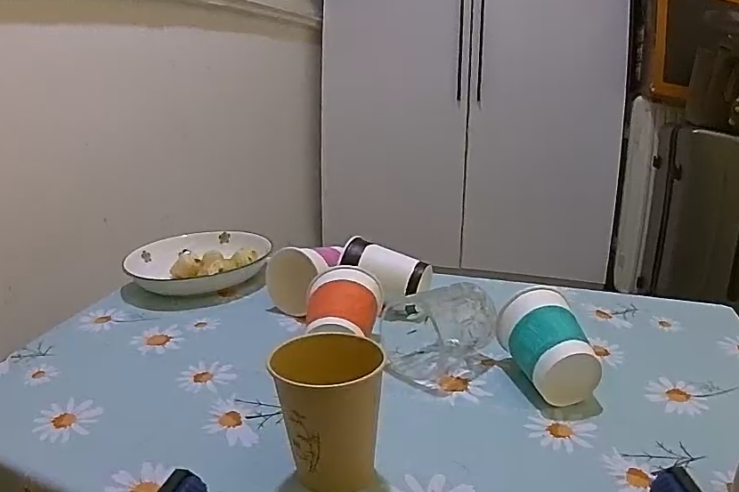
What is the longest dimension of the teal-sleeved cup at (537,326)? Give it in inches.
roughly 4 in
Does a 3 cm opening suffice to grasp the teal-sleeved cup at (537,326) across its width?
no
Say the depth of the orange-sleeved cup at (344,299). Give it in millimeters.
roughly 479 mm
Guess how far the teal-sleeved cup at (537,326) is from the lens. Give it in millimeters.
roughly 447 mm
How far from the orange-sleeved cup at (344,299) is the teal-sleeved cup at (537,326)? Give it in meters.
roughly 0.17 m
